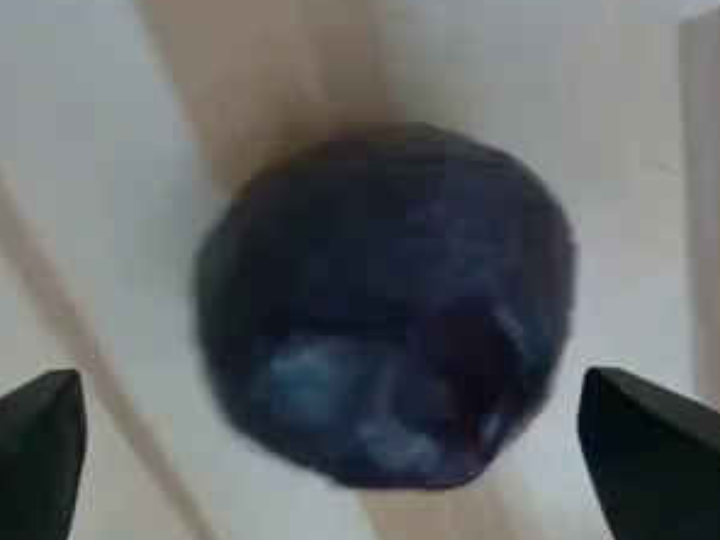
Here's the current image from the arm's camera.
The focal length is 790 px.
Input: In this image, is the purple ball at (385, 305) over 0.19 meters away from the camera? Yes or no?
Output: no
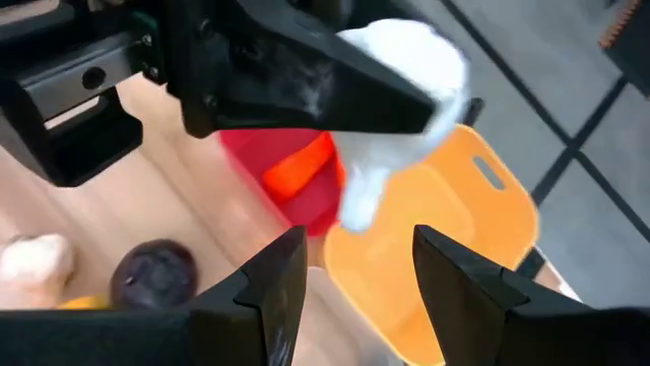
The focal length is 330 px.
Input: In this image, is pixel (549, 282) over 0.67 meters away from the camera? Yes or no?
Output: no
